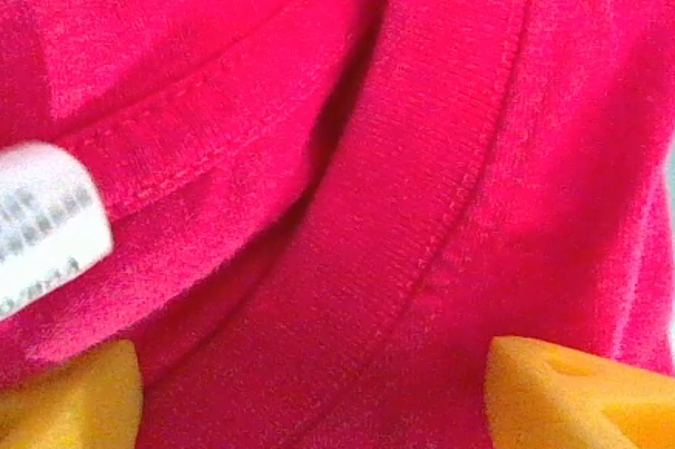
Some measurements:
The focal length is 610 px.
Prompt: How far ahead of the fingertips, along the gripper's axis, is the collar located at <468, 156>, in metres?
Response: 0.012 metres.

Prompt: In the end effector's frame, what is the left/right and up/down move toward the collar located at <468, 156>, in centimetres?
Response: 2.4 centimetres right; 3.1 centimetres up.

